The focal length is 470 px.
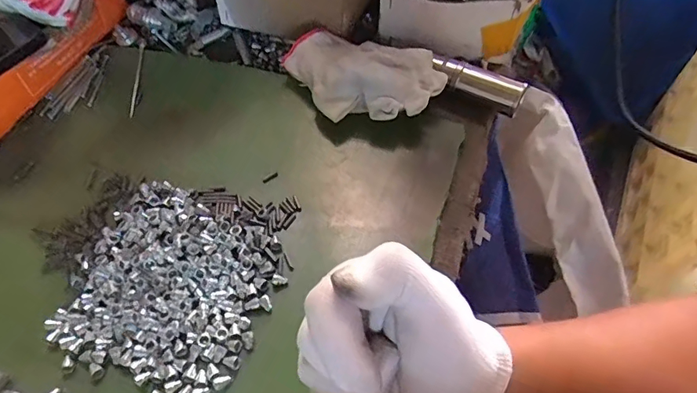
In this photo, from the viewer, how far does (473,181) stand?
365 mm

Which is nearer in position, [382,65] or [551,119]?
[382,65]

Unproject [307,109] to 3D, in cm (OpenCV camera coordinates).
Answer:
(-3.5, -7.3, 39.0)

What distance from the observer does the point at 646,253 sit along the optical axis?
0.617m

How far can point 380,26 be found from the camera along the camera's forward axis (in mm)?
418

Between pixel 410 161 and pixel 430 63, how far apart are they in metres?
0.085

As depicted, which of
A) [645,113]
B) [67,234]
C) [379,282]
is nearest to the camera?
[379,282]

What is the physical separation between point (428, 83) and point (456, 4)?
0.237ft

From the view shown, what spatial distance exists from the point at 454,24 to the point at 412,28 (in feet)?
0.118

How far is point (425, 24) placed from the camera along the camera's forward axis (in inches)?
15.96

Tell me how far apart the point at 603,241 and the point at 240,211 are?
43.7 cm

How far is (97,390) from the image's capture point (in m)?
0.276

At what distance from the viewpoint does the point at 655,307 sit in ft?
0.984

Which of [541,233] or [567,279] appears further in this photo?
[541,233]

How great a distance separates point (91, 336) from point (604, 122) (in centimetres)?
89.6

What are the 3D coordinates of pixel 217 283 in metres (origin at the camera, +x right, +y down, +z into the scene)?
(-0.085, 0.056, 0.303)

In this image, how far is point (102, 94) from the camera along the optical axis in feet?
1.338

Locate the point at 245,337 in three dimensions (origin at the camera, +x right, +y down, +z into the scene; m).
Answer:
(-0.063, 0.087, 0.286)

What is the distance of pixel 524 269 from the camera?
583mm

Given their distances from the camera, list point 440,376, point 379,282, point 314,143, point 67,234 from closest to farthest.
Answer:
point 379,282 < point 440,376 < point 67,234 < point 314,143

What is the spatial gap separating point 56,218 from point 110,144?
75mm

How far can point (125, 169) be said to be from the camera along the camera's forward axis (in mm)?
365

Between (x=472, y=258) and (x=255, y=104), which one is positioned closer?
(x=255, y=104)
